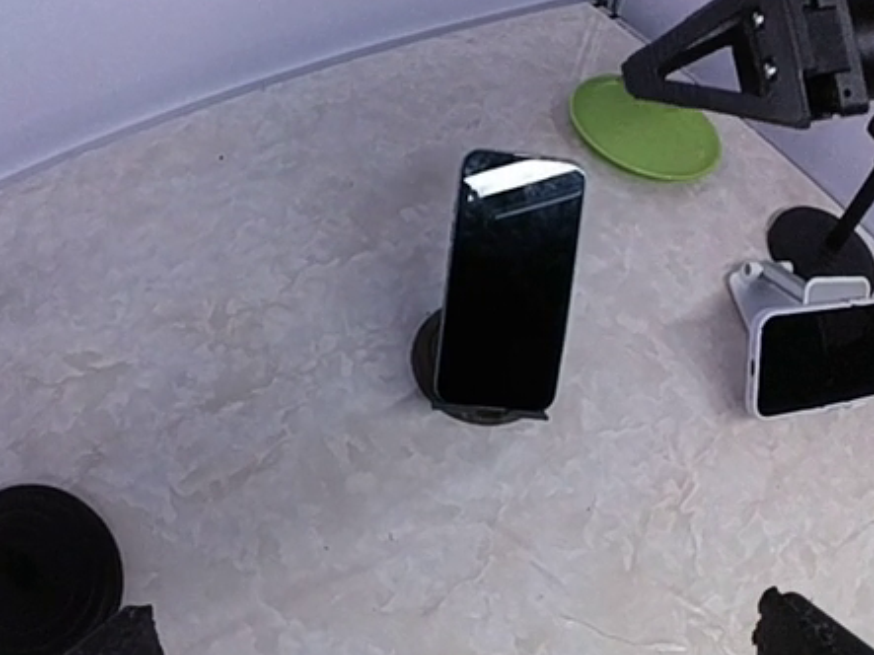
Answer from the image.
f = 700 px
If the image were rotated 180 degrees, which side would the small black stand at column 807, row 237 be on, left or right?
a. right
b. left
b
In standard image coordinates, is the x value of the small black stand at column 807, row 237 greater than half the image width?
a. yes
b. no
a
